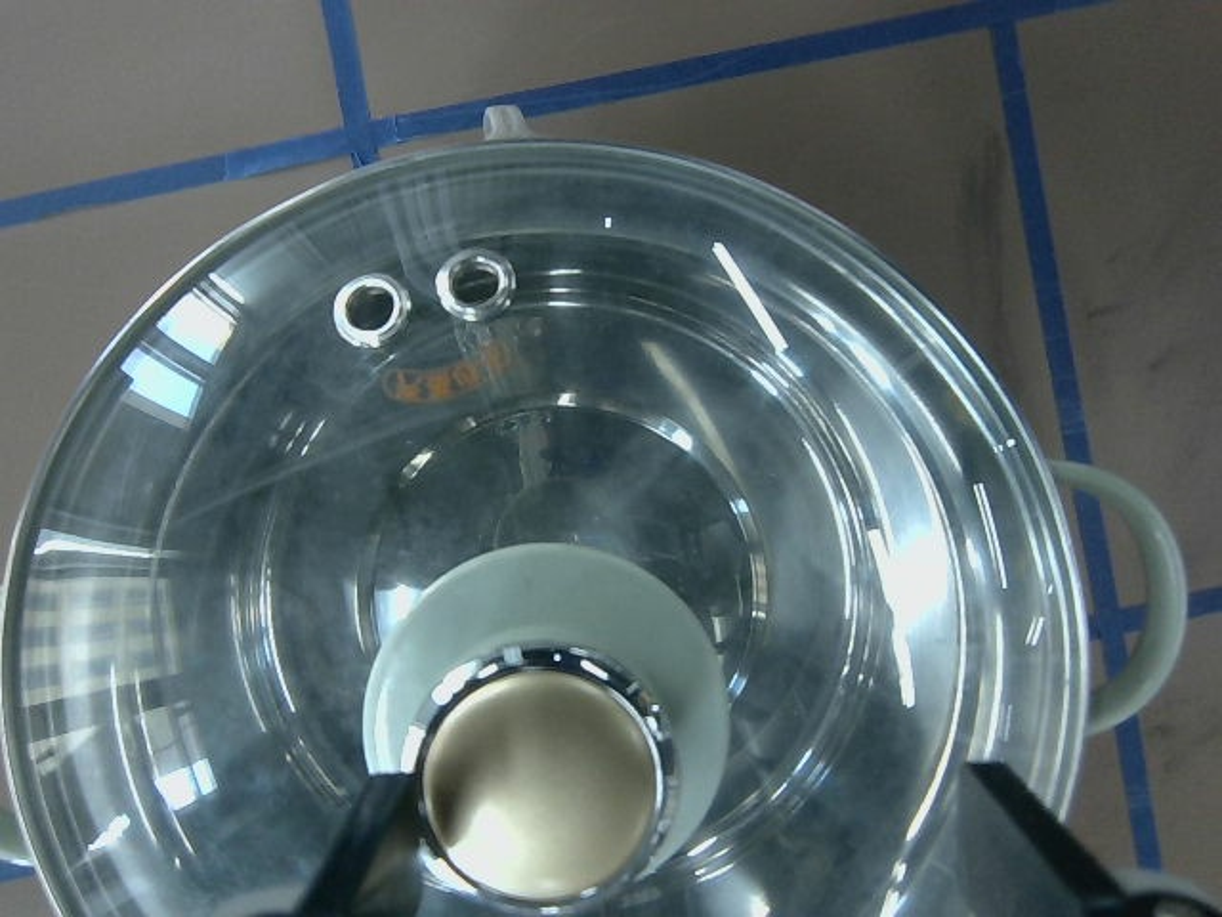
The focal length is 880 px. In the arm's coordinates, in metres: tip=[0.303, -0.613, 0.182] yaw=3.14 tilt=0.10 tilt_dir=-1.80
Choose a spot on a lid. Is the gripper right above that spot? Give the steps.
Lid: at (281, 371)
Spot straight below the gripper: (682, 784)
Gap right in the image ~ -0.085 m
Gap up in the image ~ 0.081 m
Image right, in the arm's axes = (cos(yaw), sin(yaw)) = (cos(3.14), sin(3.14)) = (-1.000, 0.002)
Image up, in the arm's axes = (-sin(yaw), cos(yaw)) = (-0.002, -1.000)
Move = gap right * image right + gap up * image up = -0.085 * (-1.000, 0.002) + 0.081 * (-0.002, -1.000) = (0.085, -0.081) m
New position = tip + move = (0.303, -0.613) + (0.085, -0.081) = (0.388, -0.694) m
Distance to move = sqrt(0.085**2 + (-0.081)**2) = 0.117 m
Lined up (within 0.02 m)? 0.117 >= 0.02, so no
